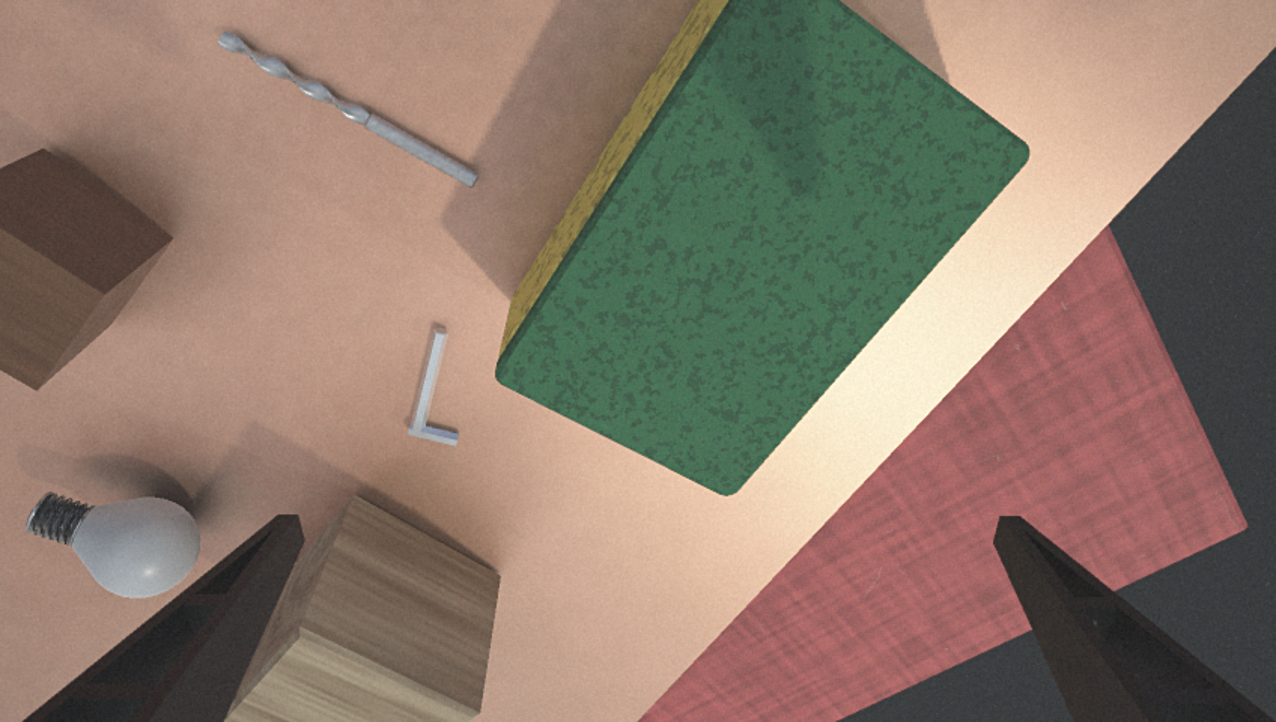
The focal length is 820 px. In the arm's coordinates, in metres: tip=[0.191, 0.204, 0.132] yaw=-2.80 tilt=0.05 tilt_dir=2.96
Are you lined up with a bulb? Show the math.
Bulb: at (124, 540)
Going straight down, the gripper lands at: (635, 349)
Offset right in the picture ≈ -0.133 m
Offset up in the picture ≈ -0.062 m
Picture right, in the arm's axes = (cos(yaw), sin(yaw)) = (cos(-2.80), sin(-2.80)) = (-0.942, -0.335)
Picture up, in the arm's axes = (-sin(yaw), cos(yaw)) = (0.335, -0.942)
Move = offset right * picture right + offset up * picture up = -0.133 * (-0.942, -0.335) + (-0.062) * (0.335, -0.942) = (0.105, 0.103) m
Goal = tip + move = (0.191, 0.204) + (0.105, 0.103) = (0.296, 0.307) m
Distance to move = sqrt(0.105^2 + 0.103^2) = 0.147 m
Lined up (within 0.02 m)? 0.147 >= 0.02, so no
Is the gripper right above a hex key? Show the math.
Hex key: at (428, 393)
Going straight down, the gripper lands at: (635, 349)
Offset right in the picture ≈ -0.054 m
Offset up in the picture ≈ -0.031 m
Picture right, in the arm's axes = (cos(yaw), sin(yaw)) = (cos(-2.80), sin(-2.80)) = (-0.942, -0.335)
Picture up, in the arm's axes = (-sin(yaw), cos(yaw)) = (0.335, -0.942)
Move = offset right * picture right + offset up * picture up = -0.054 * (-0.942, -0.335) + (-0.031) * (0.335, -0.942) = (0.040, 0.047) m
Goal = tip + move = (0.191, 0.204) + (0.040, 0.047) = (0.231, 0.251) m
Distance to move = sqrt(0.040^2 + 0.047^2) = 0.062 m
Lined up (within 0.02 m)? 0.062 >= 0.02, so no
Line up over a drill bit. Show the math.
Drill bit: at (354, 113)
Going straight down, the gripper lands at: (635, 349)
Offset right in the picture ≈ -0.061 m
Offset up in the picture ≈ 0.042 m
Picture right, in the arm's axes = (cos(yaw), sin(yaw)) = (cos(-2.80), sin(-2.80)) = (-0.942, -0.335)
Picture up, in the arm's axes = (-sin(yaw), cos(yaw)) = (0.335, -0.942)
Move = offset right * picture right + offset up * picture up = -0.061 * (-0.942, -0.335) + 0.042 * (0.335, -0.942) = (0.072, -0.019) m
Goal = tip + move = (0.191, 0.204) + (0.072, -0.019) = (0.263, 0.185) m
Distance to move = sqrt(0.072^2 + (-0.019)^2) = 0.074 m
Lined up to begin with (within 0.02 m)? 0.074 >= 0.02, so no
